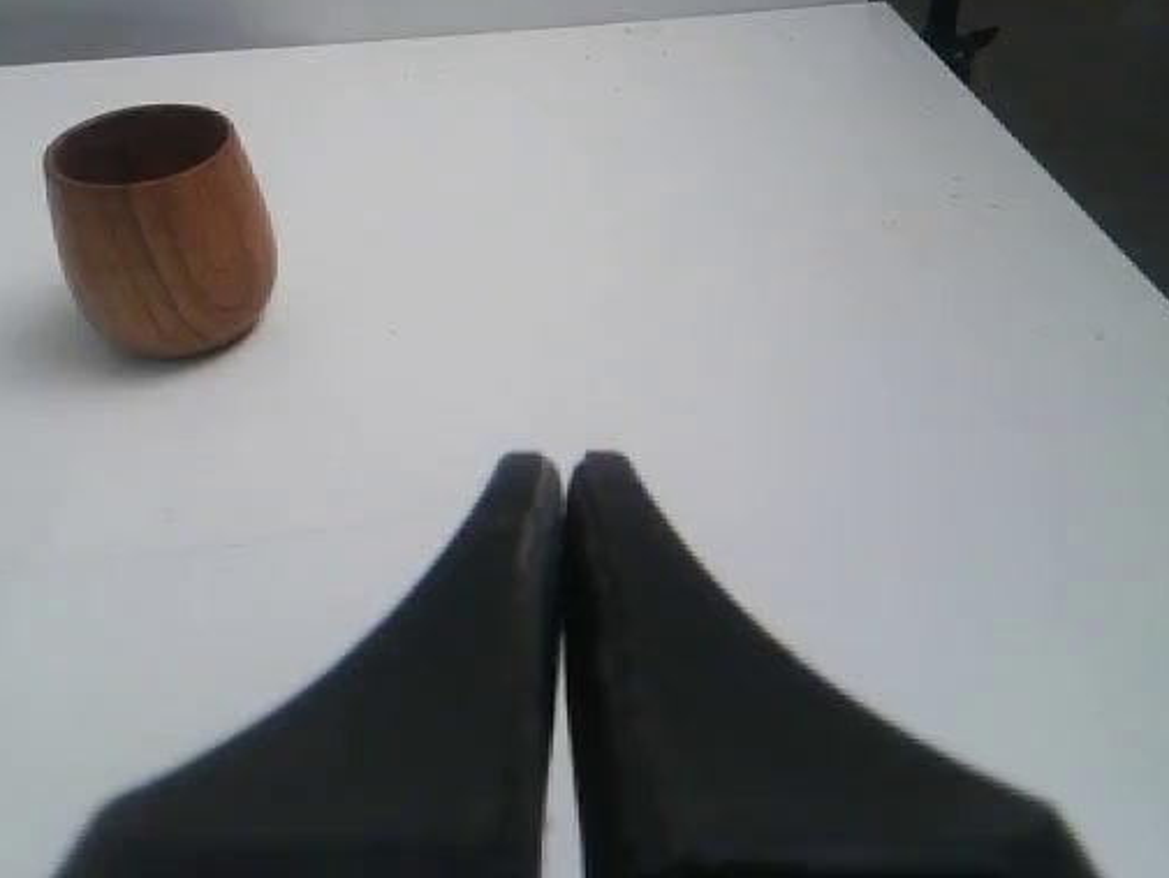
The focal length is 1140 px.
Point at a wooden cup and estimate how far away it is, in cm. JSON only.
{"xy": [160, 228], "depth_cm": 39.1}
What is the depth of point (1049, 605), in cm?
32.9
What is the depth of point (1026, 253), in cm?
47.8
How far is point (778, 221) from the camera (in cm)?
50.6
